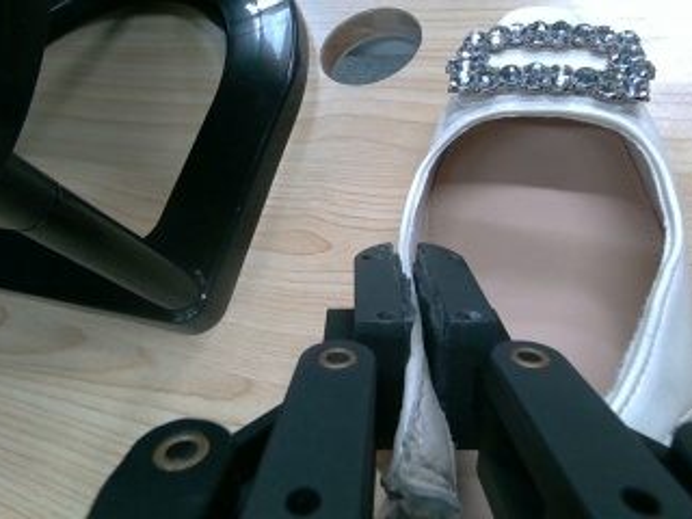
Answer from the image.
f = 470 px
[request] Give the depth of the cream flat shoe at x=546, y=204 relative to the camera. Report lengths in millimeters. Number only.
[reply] 159
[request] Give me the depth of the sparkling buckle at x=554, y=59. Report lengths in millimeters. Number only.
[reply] 127
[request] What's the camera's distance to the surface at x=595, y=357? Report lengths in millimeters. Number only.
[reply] 137
